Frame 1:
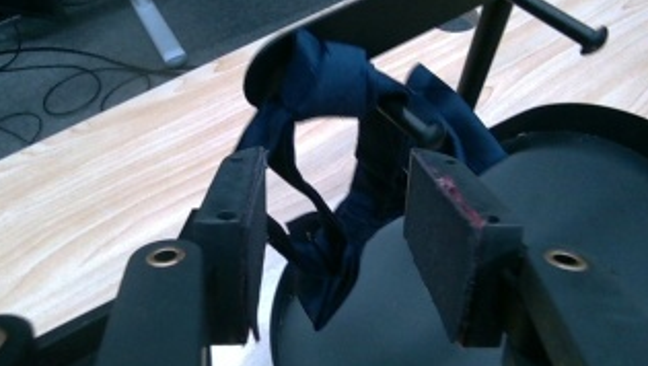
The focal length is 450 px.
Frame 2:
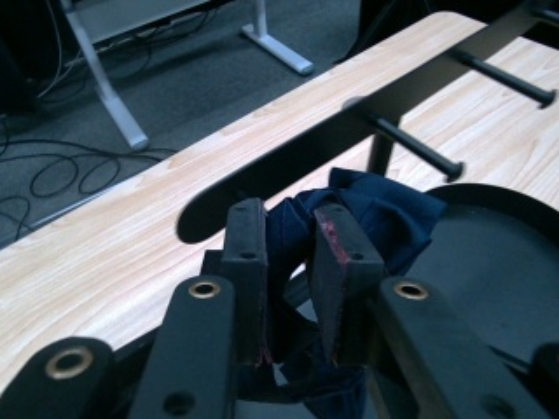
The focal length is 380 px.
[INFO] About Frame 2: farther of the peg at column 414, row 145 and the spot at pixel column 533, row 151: The spot at pixel column 533, row 151.
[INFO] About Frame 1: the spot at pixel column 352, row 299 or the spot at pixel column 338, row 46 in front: The spot at pixel column 338, row 46.
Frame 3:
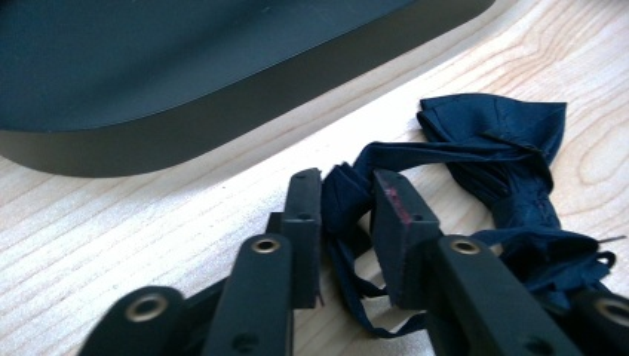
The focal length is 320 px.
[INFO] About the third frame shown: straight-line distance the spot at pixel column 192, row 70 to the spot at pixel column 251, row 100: 0.046 m.
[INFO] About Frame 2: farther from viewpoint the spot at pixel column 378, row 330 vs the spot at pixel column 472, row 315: The spot at pixel column 472, row 315.
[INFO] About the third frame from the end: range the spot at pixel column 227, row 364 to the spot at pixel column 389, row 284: 0.106 m.
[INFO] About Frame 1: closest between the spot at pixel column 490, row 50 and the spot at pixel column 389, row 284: The spot at pixel column 490, row 50.
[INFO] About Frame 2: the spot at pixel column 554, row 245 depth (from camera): 0.327 m.
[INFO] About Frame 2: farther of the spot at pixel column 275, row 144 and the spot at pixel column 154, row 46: The spot at pixel column 154, row 46.
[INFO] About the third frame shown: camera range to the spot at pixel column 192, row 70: 0.140 m.
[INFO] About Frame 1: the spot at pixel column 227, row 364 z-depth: 0.255 m.
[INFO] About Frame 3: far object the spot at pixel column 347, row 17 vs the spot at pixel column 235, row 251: The spot at pixel column 347, row 17.
